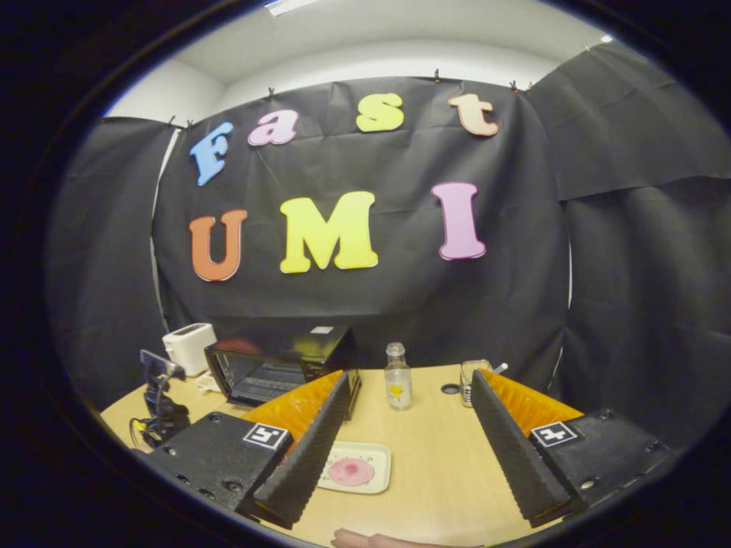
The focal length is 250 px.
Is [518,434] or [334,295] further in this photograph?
[334,295]

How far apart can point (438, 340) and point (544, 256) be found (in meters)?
0.51

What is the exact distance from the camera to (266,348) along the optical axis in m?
0.52

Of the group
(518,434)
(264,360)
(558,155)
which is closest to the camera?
(518,434)

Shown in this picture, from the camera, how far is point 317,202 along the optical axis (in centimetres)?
80.9

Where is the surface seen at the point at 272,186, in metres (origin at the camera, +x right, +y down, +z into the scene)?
(-0.364, -0.371, 0.826)

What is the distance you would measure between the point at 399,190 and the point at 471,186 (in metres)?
0.25

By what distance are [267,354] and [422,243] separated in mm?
577

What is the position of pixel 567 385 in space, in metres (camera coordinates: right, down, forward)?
(0.740, 0.488, 0.593)

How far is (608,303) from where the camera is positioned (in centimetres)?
46.5

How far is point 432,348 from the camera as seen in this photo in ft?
2.53

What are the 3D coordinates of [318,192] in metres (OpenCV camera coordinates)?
(-0.172, -0.319, 0.808)

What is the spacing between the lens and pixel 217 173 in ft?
2.76

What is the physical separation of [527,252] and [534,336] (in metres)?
0.35

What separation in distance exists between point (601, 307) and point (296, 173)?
1.18m

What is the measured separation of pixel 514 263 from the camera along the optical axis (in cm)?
71.9

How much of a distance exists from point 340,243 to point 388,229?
16.6cm

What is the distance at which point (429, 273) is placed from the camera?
76.2 centimetres

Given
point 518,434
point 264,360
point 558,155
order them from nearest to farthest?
point 518,434
point 264,360
point 558,155

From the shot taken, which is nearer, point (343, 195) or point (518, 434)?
point (518, 434)

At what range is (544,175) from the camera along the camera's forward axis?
675 millimetres

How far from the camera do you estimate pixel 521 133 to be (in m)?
0.68
